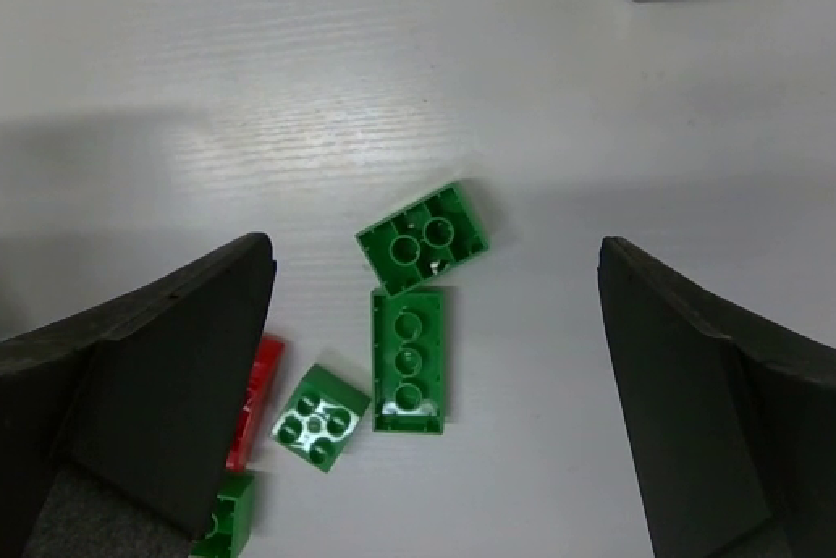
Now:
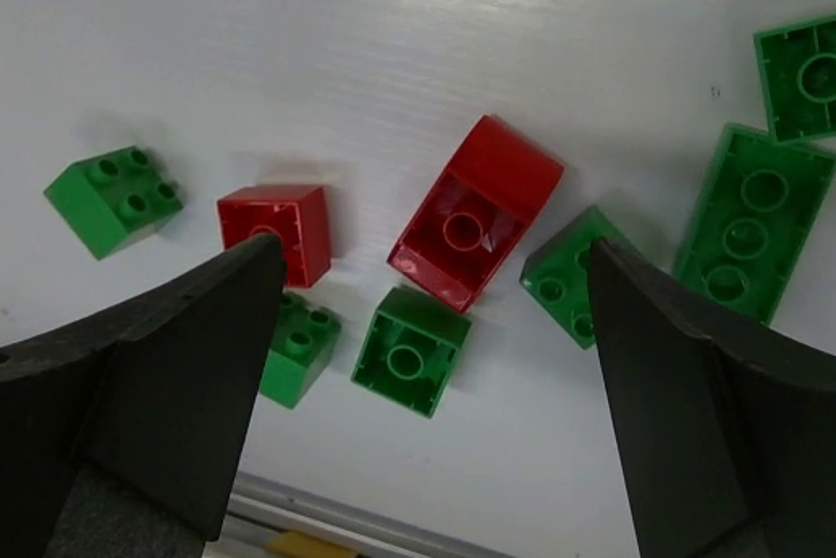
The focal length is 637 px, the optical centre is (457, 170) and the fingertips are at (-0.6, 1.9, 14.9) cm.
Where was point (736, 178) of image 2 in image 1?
[389, 322]
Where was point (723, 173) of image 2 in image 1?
[377, 322]
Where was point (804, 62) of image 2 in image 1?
[390, 243]
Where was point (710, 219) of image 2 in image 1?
[381, 354]
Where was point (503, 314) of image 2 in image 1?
[275, 463]
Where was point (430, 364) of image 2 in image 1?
[225, 519]
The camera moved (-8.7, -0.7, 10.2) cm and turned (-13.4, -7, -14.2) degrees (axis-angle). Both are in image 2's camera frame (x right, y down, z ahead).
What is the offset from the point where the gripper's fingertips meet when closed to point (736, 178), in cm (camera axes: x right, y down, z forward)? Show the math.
Match in image 1: (389, 322)
Lens distortion: small
Without the rotation = (389, 322) rotated by (13.4, 7, 14.2) degrees = (451, 160)
Disparity in x = 451 - 736 = -285 px
Pixels from centre = 451 - 457 = -6 px
Depth = (focal length * move right - pixels from centre * move ahead) / disparity = (637 * (-8.7) - (-6) * 10.2) / (-285) = (-5541.9 - (-61.2)) / (-285) = -5480.7 / (-285) = 19.2 cm
Right of the camera = (x - centre x) * depth / focal length = (736 - 457) * 19.2 / 637 = 8.4 cm
Down from the camera = (y - centre y) * depth / focal length = (178 - 170) * 19.2 / 637 = 0.2 cm
From the fingertips = (right, down, depth) - fingertips = (8.4, 0.2, 19.2) - (-0.6, 1.9, 14.9) = (9.0, -1.7, 4.3) cm
Between the fingers? no
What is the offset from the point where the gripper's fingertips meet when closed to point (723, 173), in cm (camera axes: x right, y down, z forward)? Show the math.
Match in image 1: (377, 322)
Lens distortion: small
Without the rotation = (377, 322) rotated by (13.4, 7, 14.2) degrees = (440, 157)
Disparity in x = 440 - 723 = -283 px
Pixels from centre = 440 - 457 = -17 px
Depth = (focal length * move right - pixels from centre * move ahead) / disparity = (637 * (-8.7) - (-17) * 10.2) / (-283) = (-5541.9 - (-173.4)) / (-283) = -5368.5 / (-283) = 19.0 cm
Right of the camera = (x - centre x) * depth / focal length = (723 - 457) * 19.0 / 637 = 7.9 cm
Down from the camera = (y - centre y) * depth / focal length = (173 - 170) * 19.0 / 637 = 0.1 cm
From the fingertips = (right, down, depth) - fingertips = (7.9, 0.1, 19.0) - (-0.6, 1.9, 14.9) = (8.5, -1.8, 4.1) cm
Between the fingers? no
